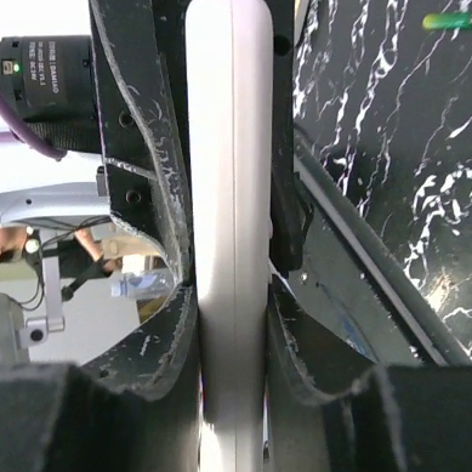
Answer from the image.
If I wanted my jaws lined up with the green battery at x=459, y=21, how far would I slide sideways? A rough figure will do. Write numbers in words.
One hundred forty-eight millimetres to the right
What's the remaining forward stroke to the green battery at x=459, y=21? A rough figure will do. Write numbers in words.
Two hundred twenty-three millimetres
